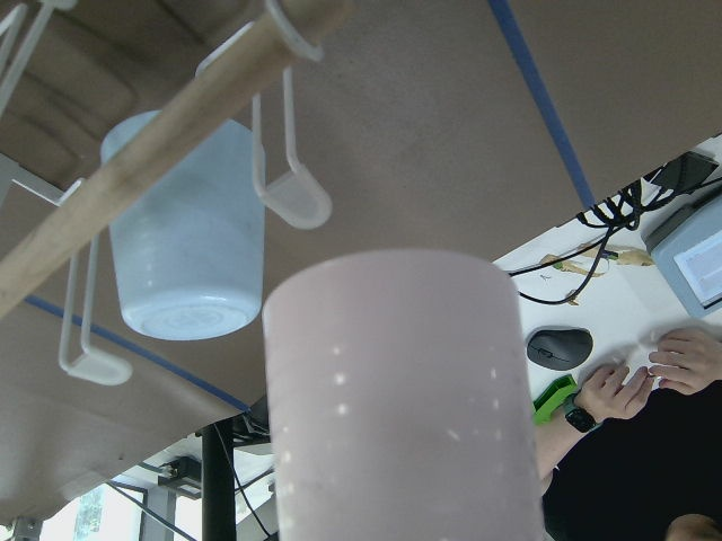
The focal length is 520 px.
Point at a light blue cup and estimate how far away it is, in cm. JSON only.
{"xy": [186, 241], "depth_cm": 20.6}
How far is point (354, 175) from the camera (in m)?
0.38
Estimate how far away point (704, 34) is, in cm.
34.3
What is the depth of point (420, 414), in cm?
9.6
